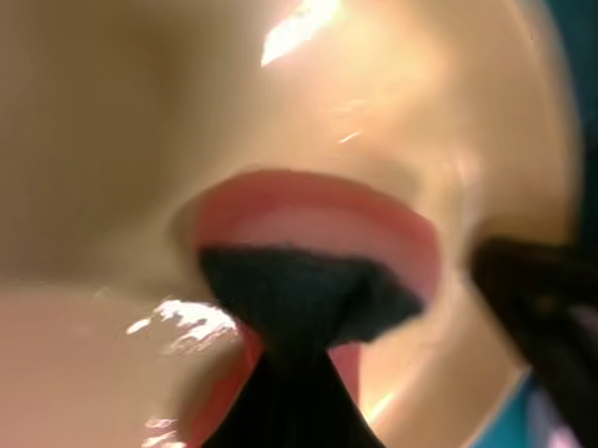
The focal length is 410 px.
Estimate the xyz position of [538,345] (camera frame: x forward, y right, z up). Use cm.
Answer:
(9.6, 5.7, -2.9)

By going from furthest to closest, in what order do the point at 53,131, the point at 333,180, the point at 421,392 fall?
the point at 421,392 > the point at 333,180 > the point at 53,131

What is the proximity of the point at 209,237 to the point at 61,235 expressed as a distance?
1.25 inches

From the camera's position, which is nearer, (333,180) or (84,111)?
(84,111)

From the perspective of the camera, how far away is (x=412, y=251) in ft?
0.363

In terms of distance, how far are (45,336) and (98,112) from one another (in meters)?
0.056

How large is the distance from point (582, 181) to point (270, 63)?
96mm

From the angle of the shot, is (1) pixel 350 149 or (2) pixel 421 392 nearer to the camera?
(1) pixel 350 149

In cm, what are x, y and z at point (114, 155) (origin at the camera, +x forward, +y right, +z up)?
(8.4, -3.9, 1.4)

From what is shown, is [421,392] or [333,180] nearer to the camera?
[333,180]

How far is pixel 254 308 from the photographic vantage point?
0.100 m

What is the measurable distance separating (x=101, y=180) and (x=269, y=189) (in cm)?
3.7

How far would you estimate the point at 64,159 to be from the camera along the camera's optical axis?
0.082 m

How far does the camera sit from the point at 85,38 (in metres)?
0.075

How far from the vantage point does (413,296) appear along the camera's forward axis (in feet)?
0.378

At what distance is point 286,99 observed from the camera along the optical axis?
0.294 ft

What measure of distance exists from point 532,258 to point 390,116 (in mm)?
47

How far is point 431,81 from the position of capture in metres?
0.098

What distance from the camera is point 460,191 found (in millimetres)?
108

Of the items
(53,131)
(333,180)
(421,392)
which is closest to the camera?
(53,131)

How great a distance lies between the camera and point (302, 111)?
9.2 centimetres

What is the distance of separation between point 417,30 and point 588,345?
0.279 feet

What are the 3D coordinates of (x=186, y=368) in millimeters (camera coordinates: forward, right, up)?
(109, -31, -39)
